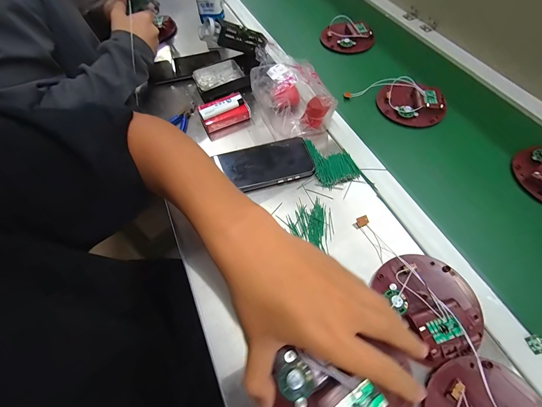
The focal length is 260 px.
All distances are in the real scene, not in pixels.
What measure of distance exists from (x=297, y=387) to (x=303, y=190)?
0.261m

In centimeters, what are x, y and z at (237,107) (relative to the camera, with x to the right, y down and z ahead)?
(-6.1, -17.5, 47.2)

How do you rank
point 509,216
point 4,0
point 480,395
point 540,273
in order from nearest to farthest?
point 480,395
point 4,0
point 540,273
point 509,216

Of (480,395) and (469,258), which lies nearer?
(480,395)

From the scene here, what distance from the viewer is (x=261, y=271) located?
190 mm

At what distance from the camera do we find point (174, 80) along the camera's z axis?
556 mm

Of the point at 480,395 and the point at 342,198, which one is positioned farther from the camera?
the point at 342,198

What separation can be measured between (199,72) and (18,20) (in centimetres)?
27.4

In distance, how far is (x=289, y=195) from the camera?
0.402m

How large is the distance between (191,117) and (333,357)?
1.538 ft

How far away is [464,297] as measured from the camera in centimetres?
30.7

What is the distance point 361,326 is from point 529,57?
4.693ft

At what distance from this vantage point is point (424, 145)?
1.794ft

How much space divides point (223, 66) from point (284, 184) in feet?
1.059

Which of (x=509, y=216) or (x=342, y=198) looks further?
(x=509, y=216)

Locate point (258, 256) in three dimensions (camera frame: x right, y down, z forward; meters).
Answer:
(-0.010, 0.039, 0.192)

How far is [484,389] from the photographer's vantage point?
0.860 feet

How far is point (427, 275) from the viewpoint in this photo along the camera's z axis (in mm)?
324

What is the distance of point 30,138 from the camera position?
7.98 inches

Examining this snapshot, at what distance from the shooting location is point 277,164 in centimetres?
41.7

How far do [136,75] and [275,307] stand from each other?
496mm

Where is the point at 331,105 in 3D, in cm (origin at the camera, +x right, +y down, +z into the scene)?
(10.0, -16.4, 43.0)

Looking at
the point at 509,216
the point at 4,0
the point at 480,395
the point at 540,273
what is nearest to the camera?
the point at 480,395
